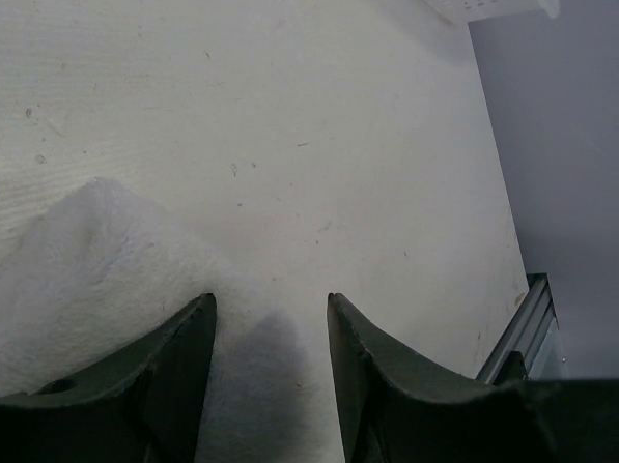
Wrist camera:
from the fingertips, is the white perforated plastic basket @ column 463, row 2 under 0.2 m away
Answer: no
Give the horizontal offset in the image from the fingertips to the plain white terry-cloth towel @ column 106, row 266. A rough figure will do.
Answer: In the left-right direction, the plain white terry-cloth towel is displaced from the claw by 0.07 m left.
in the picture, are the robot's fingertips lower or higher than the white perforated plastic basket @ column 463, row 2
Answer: The robot's fingertips are lower in the picture.
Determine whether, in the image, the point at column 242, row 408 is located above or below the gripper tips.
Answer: In the image, the point at column 242, row 408 is below the gripper tips.
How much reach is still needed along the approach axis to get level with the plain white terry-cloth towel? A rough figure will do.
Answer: Moving straight along its axis, the tool tip reaches the level of the plain white terry-cloth towel after 0.02 m.
